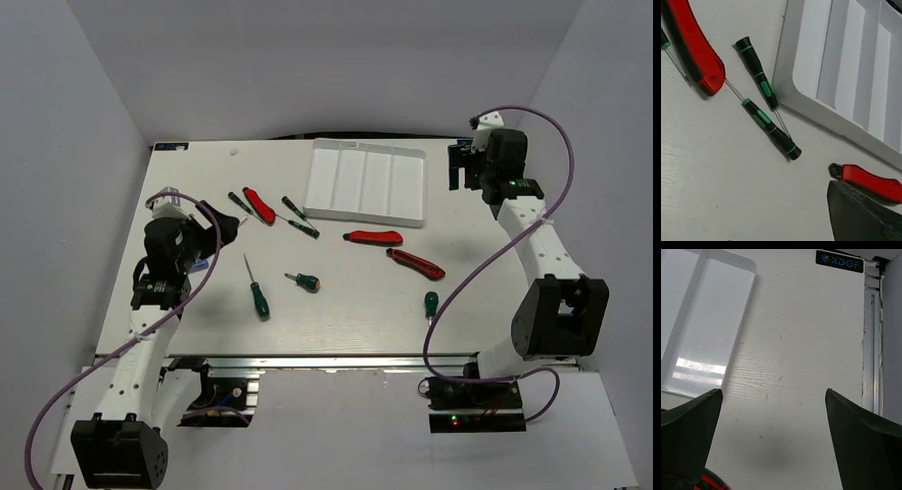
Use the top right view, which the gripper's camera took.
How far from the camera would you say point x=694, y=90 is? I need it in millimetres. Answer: roughly 378mm
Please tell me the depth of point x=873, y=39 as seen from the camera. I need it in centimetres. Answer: roughly 59.0cm
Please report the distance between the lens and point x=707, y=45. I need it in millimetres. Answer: roughly 378mm
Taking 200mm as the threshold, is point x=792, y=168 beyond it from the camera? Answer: yes
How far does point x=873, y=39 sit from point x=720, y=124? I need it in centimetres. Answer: roughly 33.0cm
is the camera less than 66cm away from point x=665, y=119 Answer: yes
